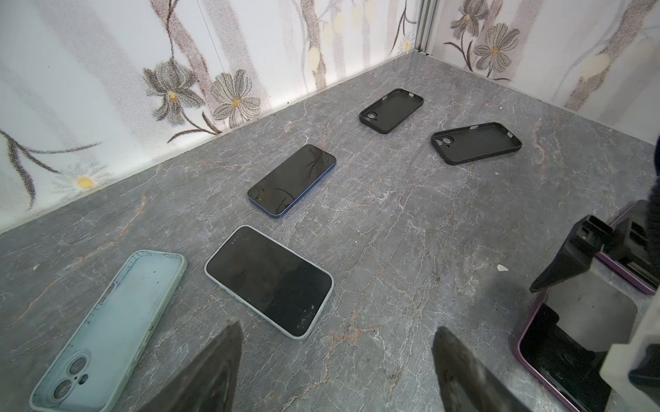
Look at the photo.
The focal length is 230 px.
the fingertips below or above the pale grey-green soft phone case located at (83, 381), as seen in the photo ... above
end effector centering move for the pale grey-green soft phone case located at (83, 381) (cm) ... left 25 and down 16
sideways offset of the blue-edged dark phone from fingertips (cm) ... left 8
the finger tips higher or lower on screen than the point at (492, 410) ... higher
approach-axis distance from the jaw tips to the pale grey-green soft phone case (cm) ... 7
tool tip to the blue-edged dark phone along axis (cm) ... 26
